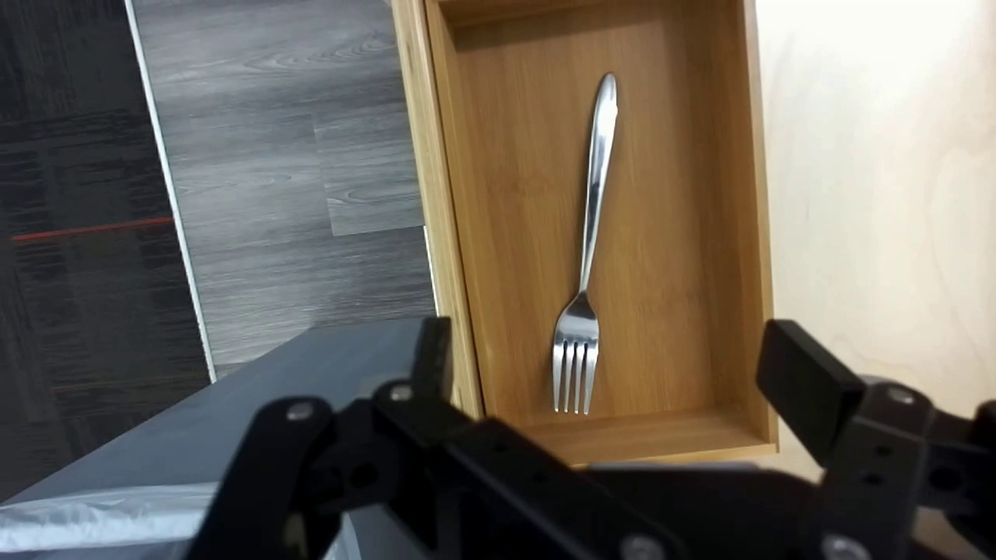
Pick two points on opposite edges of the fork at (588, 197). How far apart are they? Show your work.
Actual size: about 17.0 cm
Edges: (573, 378), (597, 95)
Size in the image = sqrt((597 - 573)^2 + (378 - 95)^2) = 284 px
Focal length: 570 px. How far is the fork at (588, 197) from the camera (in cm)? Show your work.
Distance = focal length * actual size / size in the image = 570 * 17.0 / 284 = 34.1 cm
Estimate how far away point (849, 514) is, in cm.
7.5
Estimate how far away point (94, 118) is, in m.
1.085
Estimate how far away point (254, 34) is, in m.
1.042
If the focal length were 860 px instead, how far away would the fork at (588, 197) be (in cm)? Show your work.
Distance = focal length * actual size / size in the image = 860 * 17.0 / 284 = 51.5 cm
